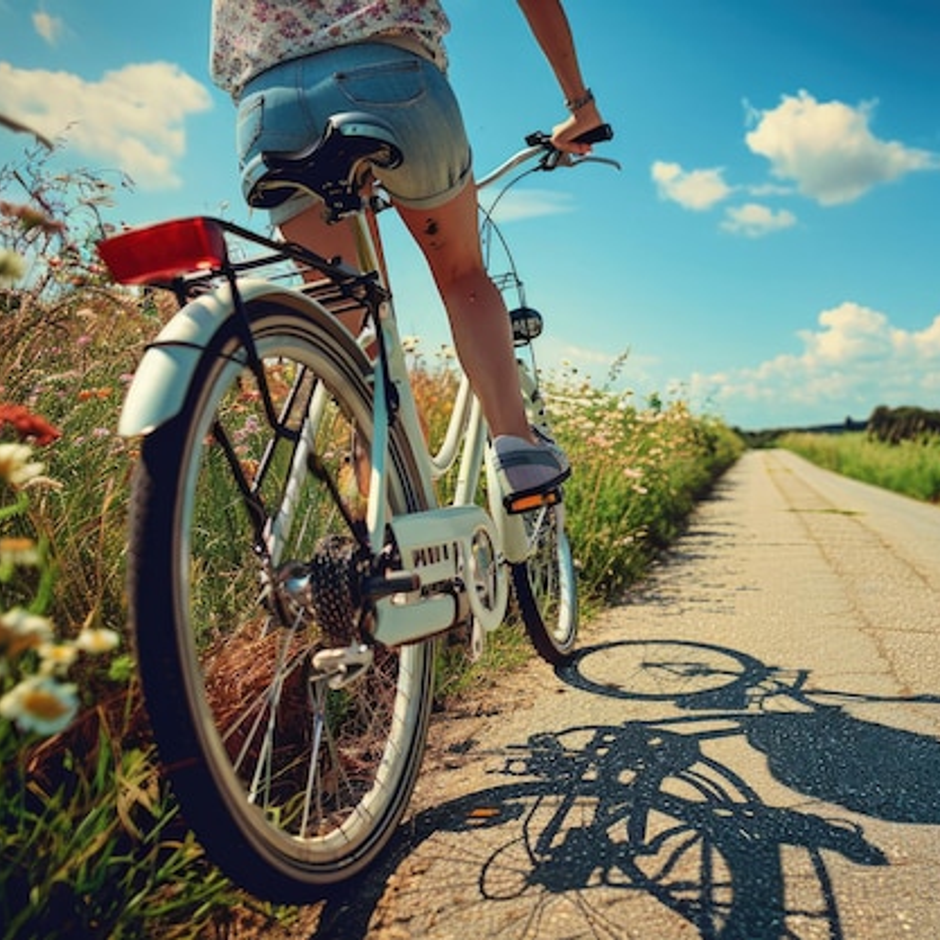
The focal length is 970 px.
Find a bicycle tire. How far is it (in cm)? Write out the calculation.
Location: (233, 648)
Edges: (251, 305), (291, 900)
Apparent span = √((291 − 251)² + (900 − 305)²) = 596 px
Real span ≈ 69.1 cm
Distance = focal length × real span ÷ apparent span = 970 × 69.1 ÷ 596 = 112.5 cm
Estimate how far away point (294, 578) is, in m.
1.020
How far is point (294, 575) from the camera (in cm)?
102.3
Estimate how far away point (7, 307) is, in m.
1.333
